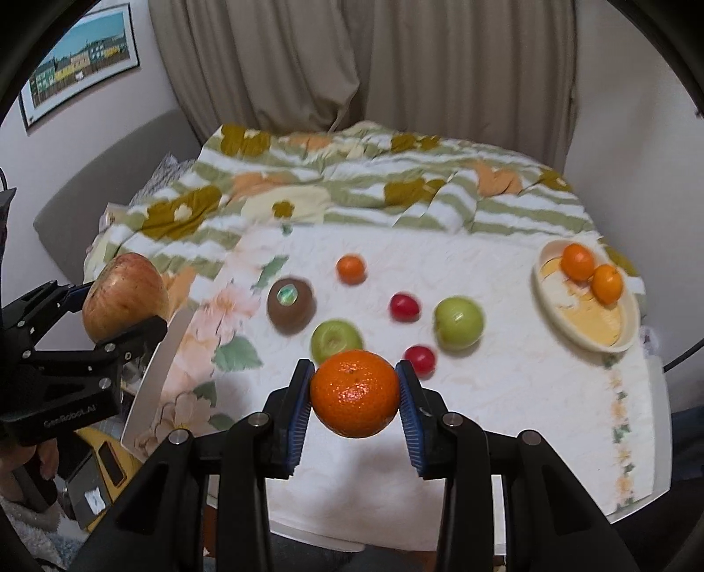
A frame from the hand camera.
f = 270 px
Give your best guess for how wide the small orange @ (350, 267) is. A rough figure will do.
3 centimeters

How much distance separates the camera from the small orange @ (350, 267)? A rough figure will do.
33 centimeters

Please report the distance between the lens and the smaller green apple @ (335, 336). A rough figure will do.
25 centimeters

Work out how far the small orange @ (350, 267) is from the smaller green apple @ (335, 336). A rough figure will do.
11 centimeters

